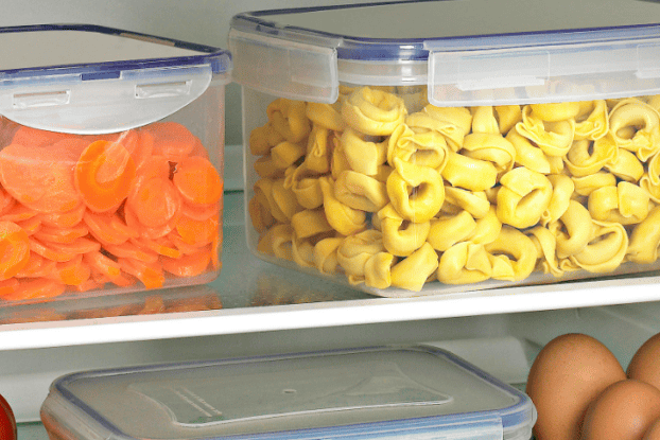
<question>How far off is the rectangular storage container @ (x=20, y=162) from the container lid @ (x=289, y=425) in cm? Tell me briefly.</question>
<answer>The container lid @ (x=289, y=425) and the rectangular storage container @ (x=20, y=162) are 16.3 cm apart.</answer>
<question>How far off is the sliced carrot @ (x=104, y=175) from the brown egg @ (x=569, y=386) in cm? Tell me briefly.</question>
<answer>The brown egg @ (x=569, y=386) and the sliced carrot @ (x=104, y=175) are 27.0 cm apart.</answer>
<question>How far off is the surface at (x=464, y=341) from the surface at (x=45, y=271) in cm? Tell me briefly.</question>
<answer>The surface at (x=45, y=271) and the surface at (x=464, y=341) are 35.5 cm apart.</answer>
